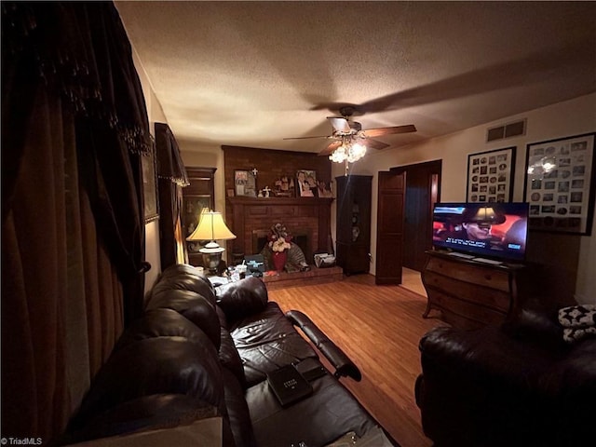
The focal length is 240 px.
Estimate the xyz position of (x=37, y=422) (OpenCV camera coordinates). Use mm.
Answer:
(-527, 403, 495)

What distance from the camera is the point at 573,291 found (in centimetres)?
220

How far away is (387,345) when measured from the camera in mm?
2332

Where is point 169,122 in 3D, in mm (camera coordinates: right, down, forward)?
(-1539, -1205, 2916)

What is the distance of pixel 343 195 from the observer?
14.9 ft

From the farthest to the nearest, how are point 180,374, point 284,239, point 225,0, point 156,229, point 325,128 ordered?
point 284,239 → point 325,128 → point 156,229 → point 225,0 → point 180,374

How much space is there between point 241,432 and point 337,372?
0.57 metres

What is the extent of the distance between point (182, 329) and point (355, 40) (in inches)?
67.8

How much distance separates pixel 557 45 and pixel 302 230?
12.8ft

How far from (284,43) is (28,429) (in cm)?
178

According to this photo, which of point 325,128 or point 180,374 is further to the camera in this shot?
point 325,128

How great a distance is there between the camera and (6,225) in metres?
0.44

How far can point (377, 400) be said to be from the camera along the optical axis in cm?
169

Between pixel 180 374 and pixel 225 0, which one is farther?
pixel 225 0

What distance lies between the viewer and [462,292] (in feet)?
8.18

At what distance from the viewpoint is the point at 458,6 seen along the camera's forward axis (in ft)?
3.74

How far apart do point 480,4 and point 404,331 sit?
2614 millimetres

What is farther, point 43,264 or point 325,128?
point 325,128

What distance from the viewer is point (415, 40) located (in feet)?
4.53

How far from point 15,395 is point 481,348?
1553mm

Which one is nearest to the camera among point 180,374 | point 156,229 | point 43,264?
point 43,264

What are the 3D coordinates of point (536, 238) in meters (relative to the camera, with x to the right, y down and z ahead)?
(2.39, 0.15, 2.44)

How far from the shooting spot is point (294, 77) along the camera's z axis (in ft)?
5.94
